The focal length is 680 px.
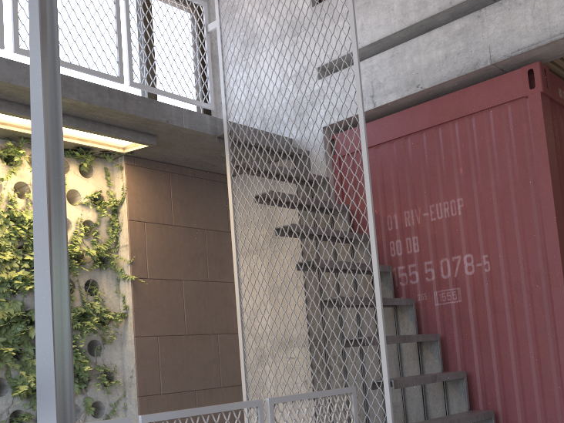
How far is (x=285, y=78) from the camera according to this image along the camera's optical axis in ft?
21.5

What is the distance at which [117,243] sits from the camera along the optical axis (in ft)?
19.3

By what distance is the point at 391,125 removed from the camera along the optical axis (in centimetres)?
580

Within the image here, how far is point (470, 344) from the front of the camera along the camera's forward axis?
509 cm

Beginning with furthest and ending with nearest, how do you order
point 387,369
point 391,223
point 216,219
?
1. point 216,219
2. point 391,223
3. point 387,369

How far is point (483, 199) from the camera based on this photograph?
17.0ft

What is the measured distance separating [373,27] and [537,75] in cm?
152

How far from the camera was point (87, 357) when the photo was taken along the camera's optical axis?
5352 millimetres

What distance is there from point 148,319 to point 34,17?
417 cm

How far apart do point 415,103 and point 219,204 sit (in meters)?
2.10

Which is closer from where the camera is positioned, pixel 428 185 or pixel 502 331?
pixel 502 331

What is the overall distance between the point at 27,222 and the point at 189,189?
64.7 inches

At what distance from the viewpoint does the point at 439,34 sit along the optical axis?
5.47 meters

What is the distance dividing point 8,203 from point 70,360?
3898 mm

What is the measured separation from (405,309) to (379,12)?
249 cm

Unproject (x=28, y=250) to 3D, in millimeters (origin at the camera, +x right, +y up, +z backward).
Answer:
(-1997, -311, -5296)

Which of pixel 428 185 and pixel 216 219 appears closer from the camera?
pixel 428 185

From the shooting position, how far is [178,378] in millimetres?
5837

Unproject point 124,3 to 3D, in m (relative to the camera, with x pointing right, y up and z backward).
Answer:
(-1.18, 1.54, -5.24)

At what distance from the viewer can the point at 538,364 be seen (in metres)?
4.74

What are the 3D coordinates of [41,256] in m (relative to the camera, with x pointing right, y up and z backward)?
(-0.62, -0.12, -1.72)

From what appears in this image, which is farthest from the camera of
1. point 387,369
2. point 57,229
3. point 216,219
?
point 216,219

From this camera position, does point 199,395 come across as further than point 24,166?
Yes
